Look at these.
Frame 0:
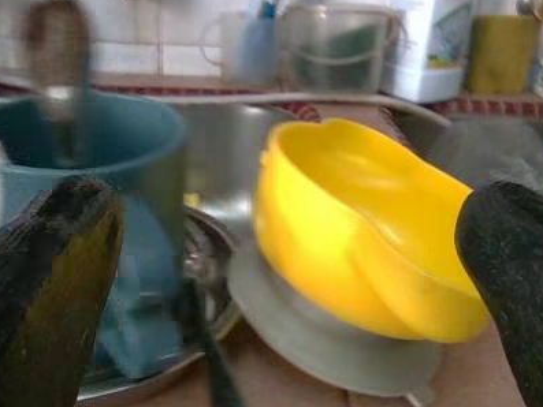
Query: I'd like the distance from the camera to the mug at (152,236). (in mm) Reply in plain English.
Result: Looking through the camera, the mug at (152,236) is about 169 mm away.
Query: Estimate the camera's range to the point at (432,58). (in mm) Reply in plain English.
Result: The point at (432,58) appears at a camera distance of 573 mm.
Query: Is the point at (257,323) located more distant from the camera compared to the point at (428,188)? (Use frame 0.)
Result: no
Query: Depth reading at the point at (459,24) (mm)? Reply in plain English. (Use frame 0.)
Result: The z-distance from the camera to the point at (459,24) is 573 mm.
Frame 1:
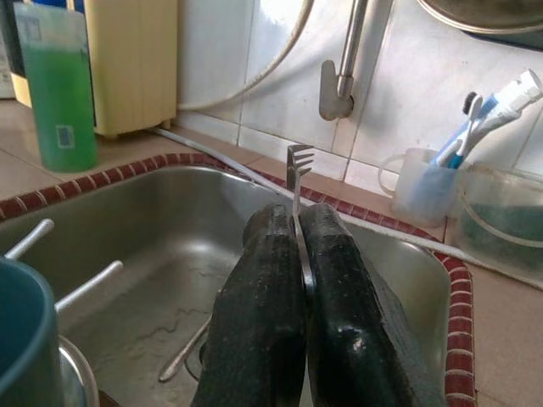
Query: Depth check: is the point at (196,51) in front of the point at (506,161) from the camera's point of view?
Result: no
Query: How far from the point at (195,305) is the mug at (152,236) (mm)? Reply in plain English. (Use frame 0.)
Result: The actual distance between the mug at (152,236) and the point at (195,305) is close to 58 mm.
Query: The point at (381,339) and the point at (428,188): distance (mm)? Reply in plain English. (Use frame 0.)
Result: The direct distance between the point at (381,339) and the point at (428,188) works out to 90 mm.
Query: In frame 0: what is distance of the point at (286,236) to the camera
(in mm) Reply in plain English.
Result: The z-distance from the camera to the point at (286,236) is 200 mm.
